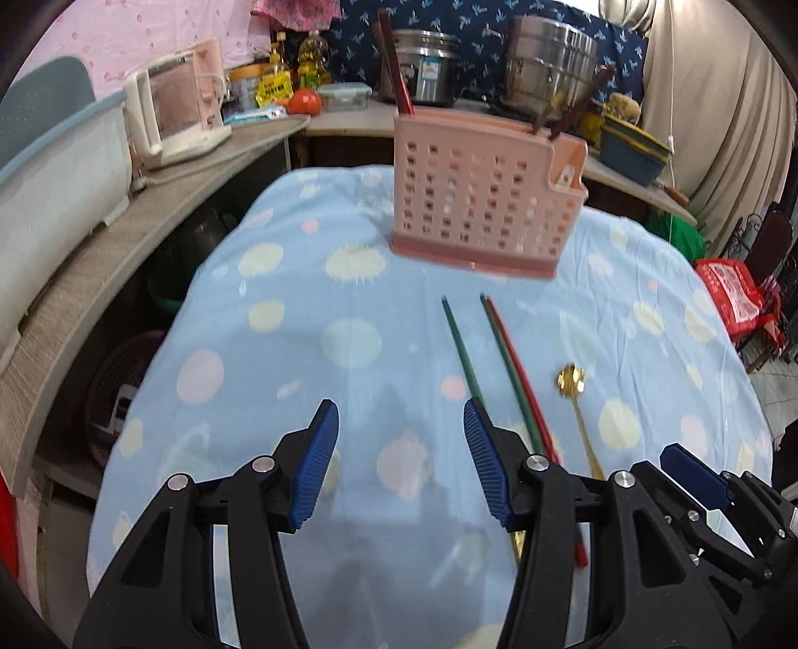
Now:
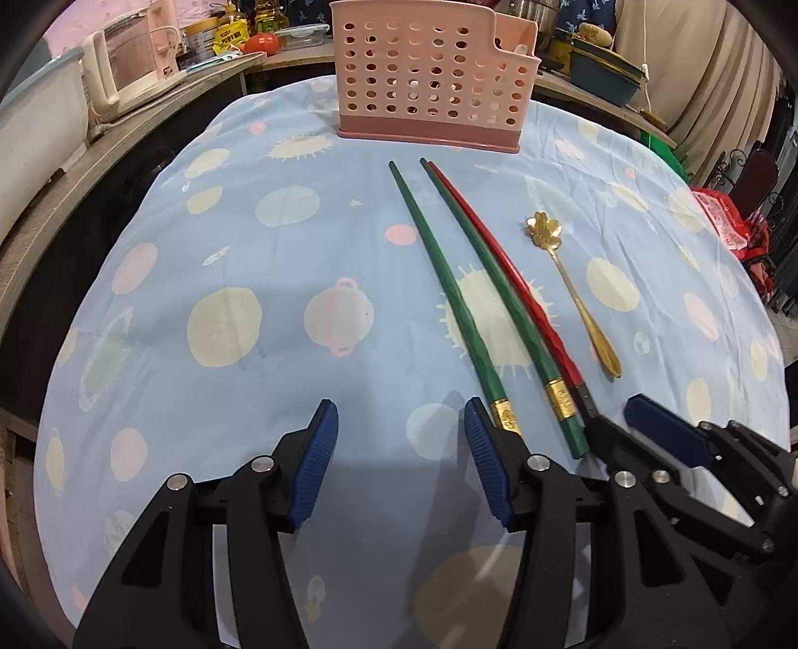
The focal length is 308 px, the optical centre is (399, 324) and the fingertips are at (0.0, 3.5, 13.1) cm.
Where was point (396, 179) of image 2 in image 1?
[448, 320]
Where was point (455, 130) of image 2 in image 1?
[501, 258]
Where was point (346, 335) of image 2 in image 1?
[411, 483]
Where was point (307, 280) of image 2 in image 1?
[376, 430]
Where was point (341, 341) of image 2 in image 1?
[406, 487]
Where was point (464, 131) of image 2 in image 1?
[510, 260]
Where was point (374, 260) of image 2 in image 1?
[431, 415]
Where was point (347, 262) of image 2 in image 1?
[409, 415]
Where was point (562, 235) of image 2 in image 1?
[585, 381]
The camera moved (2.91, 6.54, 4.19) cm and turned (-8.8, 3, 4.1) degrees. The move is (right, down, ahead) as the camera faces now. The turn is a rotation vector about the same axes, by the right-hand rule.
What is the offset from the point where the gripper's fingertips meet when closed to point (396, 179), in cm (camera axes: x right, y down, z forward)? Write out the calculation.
Match in image 1: (448, 320)
Lens distortion: too large to triangulate
Estimated depth ≈ 21.6 cm
Right of the camera ≈ -0.3 cm
Down from the camera ≈ -11.0 cm
Offset = (right, down, depth) - fingertips = (-0.3, -11.0, 21.6) - (0.0, 3.5, 13.1) = (-0.3, -14.5, 8.5) cm
Between the fingers? no
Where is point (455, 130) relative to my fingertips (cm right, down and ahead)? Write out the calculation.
Match in image 1: (501, 258)
Lens distortion: too large to triangulate
Estimated depth ≈ 24.6 cm
Right of the camera ≈ 5.2 cm
Down from the camera ≈ -18.3 cm
Offset = (right, down, depth) - fingertips = (5.2, -18.3, 24.6) - (0.0, 3.5, 13.1) = (5.2, -21.8, 11.5) cm
Between the fingers? no
